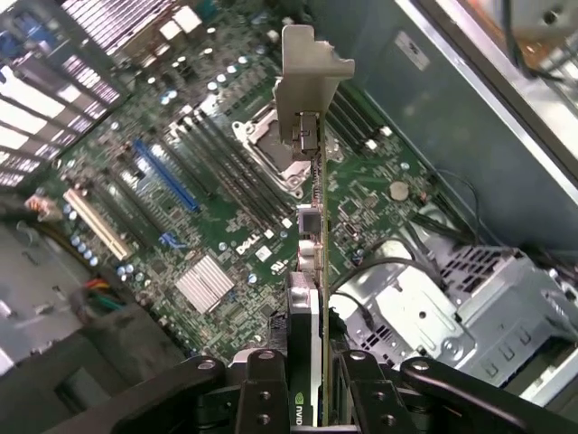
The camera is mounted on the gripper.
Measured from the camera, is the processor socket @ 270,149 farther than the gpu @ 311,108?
Yes
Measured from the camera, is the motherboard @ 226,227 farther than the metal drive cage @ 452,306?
Yes
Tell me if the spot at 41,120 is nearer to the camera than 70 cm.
Yes
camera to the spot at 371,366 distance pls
Around 10.1 cm
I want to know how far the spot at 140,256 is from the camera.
Around 35.7 cm
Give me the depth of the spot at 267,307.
Around 35.9 cm
